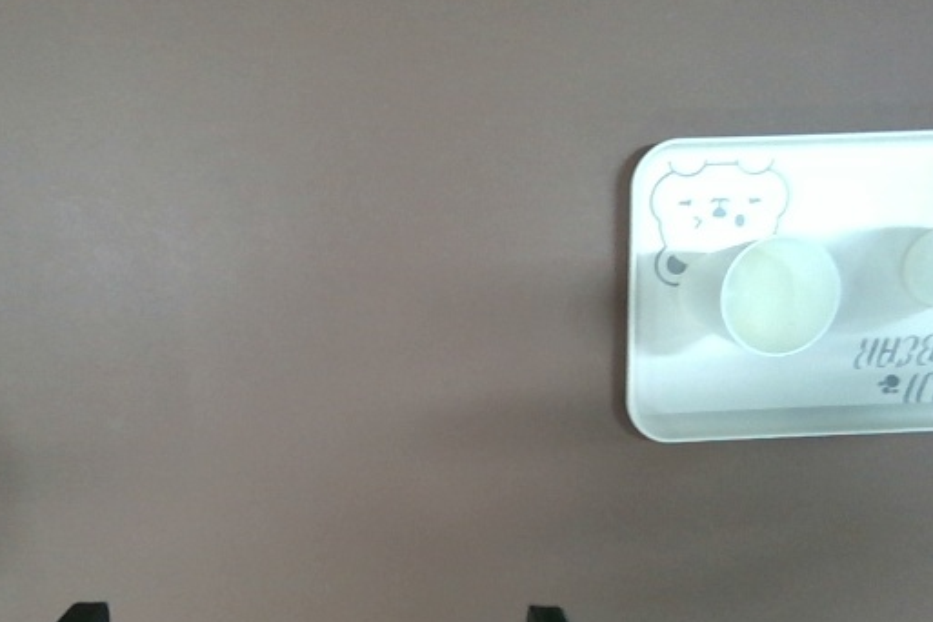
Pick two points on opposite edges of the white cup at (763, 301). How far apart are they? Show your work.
Real size ≈ 7.3 cm
Opposite edges: (749, 244), (778, 355)
Size in the image = √((778 − 749)² + (355 − 244)²) = 115 px
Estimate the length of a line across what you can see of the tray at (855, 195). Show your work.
Real size ≈ 22.1 cm
Opposite edges: (782, 137), (782, 435)
Size in the image = 435 − 137 = 298 px
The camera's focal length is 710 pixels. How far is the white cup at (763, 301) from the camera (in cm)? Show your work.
Distance from the camera = focal length × real size / size in the image = 710 × 7.3 / 115 = 45.1 cm
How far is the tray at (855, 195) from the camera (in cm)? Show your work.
Distance from the camera = focal length × real size / size in the image = 710 × 22.1 / 298 = 52.7 cm
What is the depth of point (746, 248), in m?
0.43
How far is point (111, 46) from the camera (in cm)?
49.2
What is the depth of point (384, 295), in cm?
52.1
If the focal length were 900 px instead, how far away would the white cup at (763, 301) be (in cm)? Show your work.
Distance from the camera = focal length × real size / size in the image = 900 × 7.3 / 115 = 57.1 cm
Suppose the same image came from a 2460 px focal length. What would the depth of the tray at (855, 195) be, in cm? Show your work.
Distance from the camera = focal length × real size / size in the image = 2460 × 22.1 / 298 = 182.4 cm
